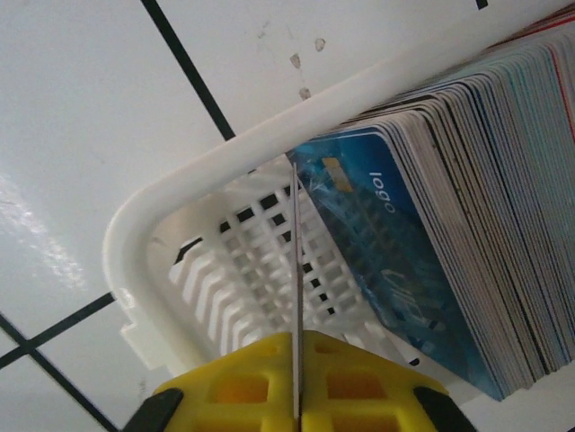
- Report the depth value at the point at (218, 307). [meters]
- about 0.134 meters
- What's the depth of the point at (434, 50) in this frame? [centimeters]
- about 8.3 centimeters
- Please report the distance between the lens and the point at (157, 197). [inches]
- about 3.1 inches
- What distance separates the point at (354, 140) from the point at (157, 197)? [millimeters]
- about 46 millimeters
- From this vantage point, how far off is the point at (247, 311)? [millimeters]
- about 135 millimeters
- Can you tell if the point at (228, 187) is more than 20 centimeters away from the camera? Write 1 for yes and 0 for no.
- 0
